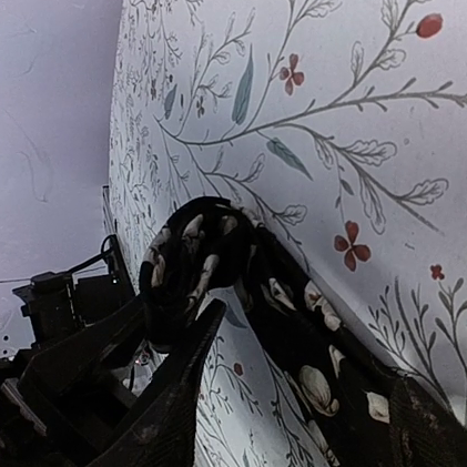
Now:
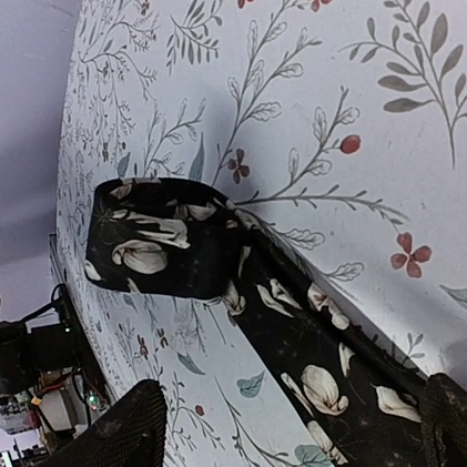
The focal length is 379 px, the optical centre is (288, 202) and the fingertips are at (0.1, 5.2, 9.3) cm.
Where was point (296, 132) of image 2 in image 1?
[360, 22]
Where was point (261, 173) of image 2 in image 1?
[318, 78]
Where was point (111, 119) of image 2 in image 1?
[159, 54]
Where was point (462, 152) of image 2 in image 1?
out of view
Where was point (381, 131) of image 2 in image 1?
out of view
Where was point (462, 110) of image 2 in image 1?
out of view
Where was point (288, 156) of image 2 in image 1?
[351, 52]
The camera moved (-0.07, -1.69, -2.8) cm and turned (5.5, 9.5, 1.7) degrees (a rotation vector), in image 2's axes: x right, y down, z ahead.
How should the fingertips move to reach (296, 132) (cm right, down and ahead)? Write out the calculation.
In image 1: (360, 22)
Lens distortion: too large to triangulate
Depth by eye ≈ 13.2 cm
Right of the camera = (x − centre x) × depth / focal length = (296 − 288) × 13.2 / 379 = 0.3 cm
Down from the camera = (y − centre y) × depth / focal length = (132 − 202) × 13.2 / 379 = -2.4 cm
From the fingertips = (right, down, depth) − fingertips = (0.3, -2.4, 13.2) − (0.1, 5.2, 9.3) = (0.2, -7.6, 3.9) cm
Is that point where the fingertips would close? no
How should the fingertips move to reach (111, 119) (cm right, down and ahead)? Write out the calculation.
In image 1: (159, 54)
Lens distortion: too large to triangulate
Depth by eye ≈ 28.3 cm
Right of the camera ≈ -14.5 cm
Down from the camera ≈ -6.8 cm
From the fingertips = (right, down, depth) − fingertips = (-14.5, -6.8, 28.3) − (0.1, 5.2, 9.3) = (-14.6, -12.0, 19.0) cm
Is that point where the fingertips would close? no
